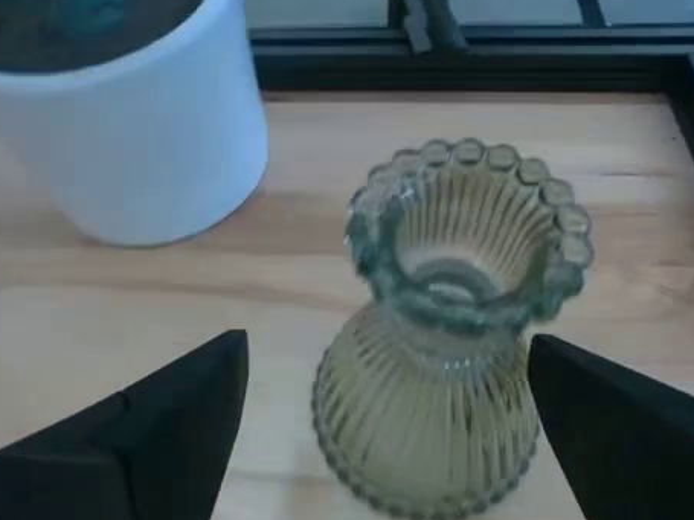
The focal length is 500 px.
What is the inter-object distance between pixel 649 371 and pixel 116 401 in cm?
15.6

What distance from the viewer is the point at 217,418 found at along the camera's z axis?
0.284 ft

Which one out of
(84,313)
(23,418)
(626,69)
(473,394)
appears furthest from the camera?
(626,69)

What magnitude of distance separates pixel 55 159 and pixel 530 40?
201 millimetres

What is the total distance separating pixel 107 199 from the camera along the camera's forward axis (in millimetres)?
173

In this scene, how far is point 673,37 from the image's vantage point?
22.1cm

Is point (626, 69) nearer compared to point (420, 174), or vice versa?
point (420, 174)

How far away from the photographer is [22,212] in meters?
0.209

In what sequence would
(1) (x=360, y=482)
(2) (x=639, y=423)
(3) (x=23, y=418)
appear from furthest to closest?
(3) (x=23, y=418) → (1) (x=360, y=482) → (2) (x=639, y=423)

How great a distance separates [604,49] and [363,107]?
4.27 inches

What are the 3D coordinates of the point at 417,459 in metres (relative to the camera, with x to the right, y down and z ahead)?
(0.018, 0.051, 0.126)

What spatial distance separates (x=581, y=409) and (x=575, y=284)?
0.024 m

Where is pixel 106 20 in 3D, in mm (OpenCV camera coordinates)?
(-74, -73, 152)

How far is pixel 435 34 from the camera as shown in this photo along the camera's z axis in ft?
0.721

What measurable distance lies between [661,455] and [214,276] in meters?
0.152

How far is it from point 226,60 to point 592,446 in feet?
0.488

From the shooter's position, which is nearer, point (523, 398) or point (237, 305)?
point (523, 398)

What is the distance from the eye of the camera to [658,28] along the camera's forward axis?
8.92 inches

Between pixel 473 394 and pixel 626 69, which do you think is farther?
pixel 626 69

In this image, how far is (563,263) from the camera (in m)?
0.076

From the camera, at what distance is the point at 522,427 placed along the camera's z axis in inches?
5.21

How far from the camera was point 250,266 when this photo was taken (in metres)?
0.188

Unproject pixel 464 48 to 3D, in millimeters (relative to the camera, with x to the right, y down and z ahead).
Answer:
(51, -92, 218)
